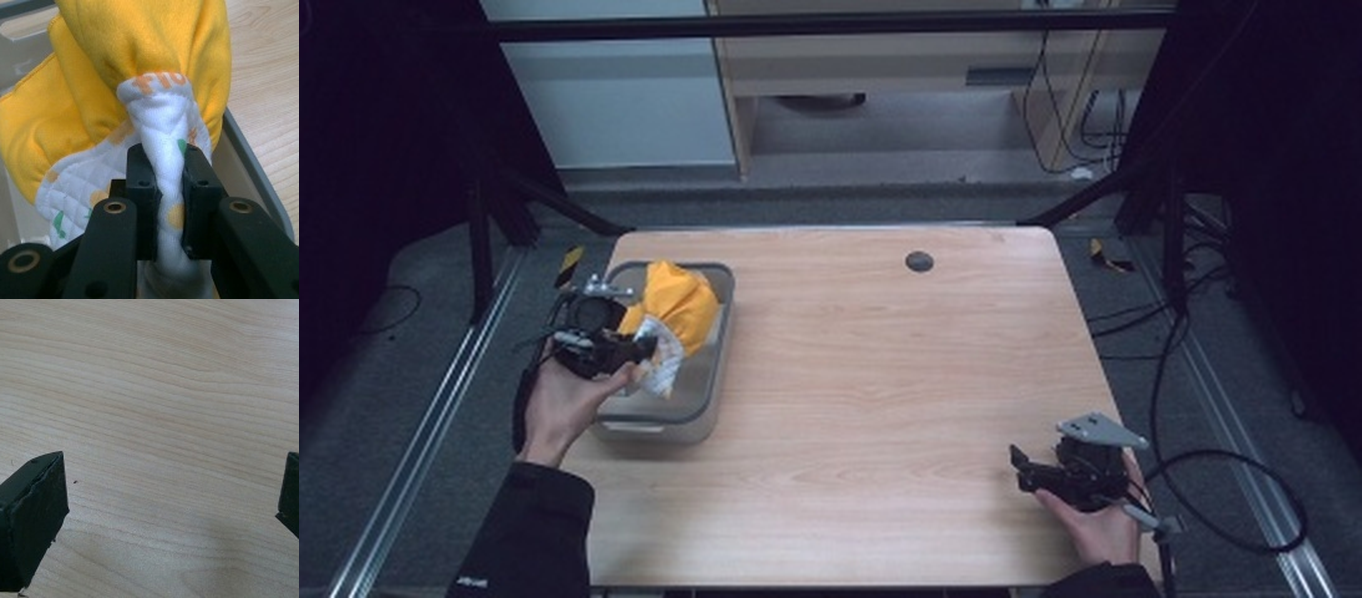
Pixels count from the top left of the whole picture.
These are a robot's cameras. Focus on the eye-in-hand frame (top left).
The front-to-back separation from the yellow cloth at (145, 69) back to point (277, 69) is 21.6 centimetres.
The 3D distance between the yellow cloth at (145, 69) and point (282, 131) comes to 23.1 centimetres.
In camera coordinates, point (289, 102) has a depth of 29.0 centimetres.
